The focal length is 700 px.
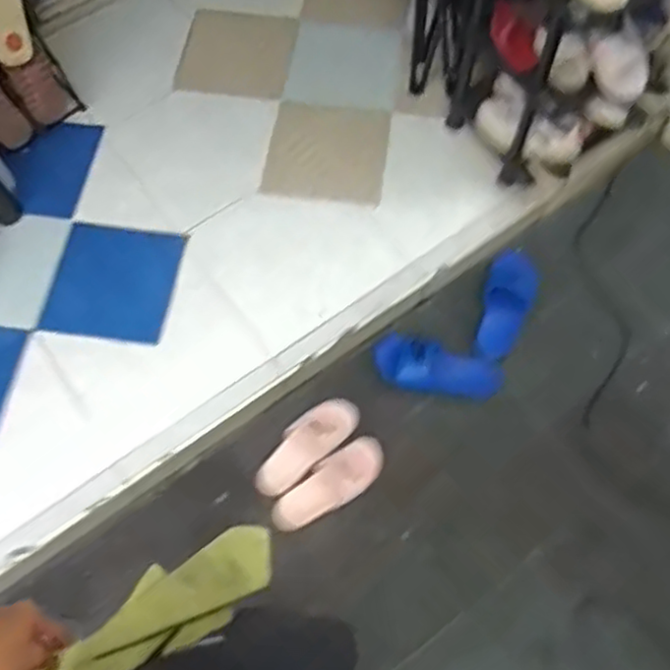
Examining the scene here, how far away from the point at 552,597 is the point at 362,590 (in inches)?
15.55

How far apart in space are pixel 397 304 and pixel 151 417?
24.61 inches

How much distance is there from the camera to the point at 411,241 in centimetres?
170.6

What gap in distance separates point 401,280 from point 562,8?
652 millimetres

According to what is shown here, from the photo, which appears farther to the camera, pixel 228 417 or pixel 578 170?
pixel 578 170

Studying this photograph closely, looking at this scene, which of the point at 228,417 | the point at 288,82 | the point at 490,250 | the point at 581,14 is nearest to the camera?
the point at 581,14

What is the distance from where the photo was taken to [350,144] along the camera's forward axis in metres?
1.830

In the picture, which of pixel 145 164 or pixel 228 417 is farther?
pixel 145 164

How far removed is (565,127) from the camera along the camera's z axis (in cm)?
157.0

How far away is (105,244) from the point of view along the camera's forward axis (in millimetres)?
1714

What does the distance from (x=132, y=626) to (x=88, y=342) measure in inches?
34.02

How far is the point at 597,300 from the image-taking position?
5.505 ft

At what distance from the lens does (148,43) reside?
1987 millimetres

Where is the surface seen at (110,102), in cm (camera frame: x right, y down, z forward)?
(-61.3, -63.5, 190.3)

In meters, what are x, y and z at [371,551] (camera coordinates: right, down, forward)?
(0.081, 0.481, 1.544)

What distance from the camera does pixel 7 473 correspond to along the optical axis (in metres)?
1.511

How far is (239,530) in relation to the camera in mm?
1153

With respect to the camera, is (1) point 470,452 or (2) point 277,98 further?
(2) point 277,98

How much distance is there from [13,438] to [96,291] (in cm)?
38.3

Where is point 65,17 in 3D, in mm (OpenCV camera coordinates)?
(-799, -942, 2064)

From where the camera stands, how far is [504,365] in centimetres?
165.2

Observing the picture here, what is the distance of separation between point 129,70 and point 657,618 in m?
1.865

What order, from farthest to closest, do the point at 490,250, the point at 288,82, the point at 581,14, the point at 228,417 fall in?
the point at 288,82
the point at 490,250
the point at 228,417
the point at 581,14
